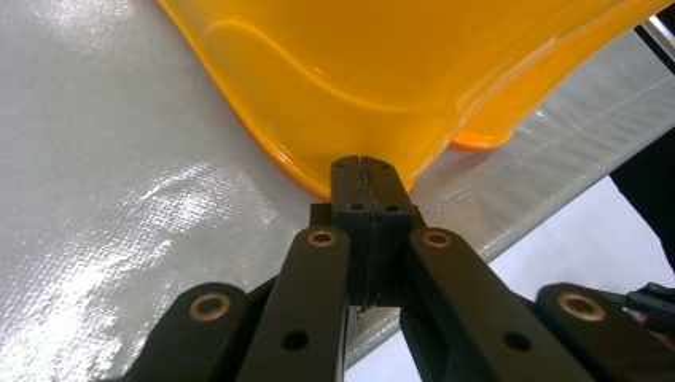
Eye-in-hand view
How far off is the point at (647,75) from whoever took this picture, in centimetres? 24.0 centimetres.
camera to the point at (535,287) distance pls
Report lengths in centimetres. 37.4 centimetres.
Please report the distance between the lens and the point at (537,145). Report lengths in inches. 7.2 inches.
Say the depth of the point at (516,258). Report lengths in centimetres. 38.0 centimetres.
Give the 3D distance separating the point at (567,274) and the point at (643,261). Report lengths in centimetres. 14.3 centimetres.
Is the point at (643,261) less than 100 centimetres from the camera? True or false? True.
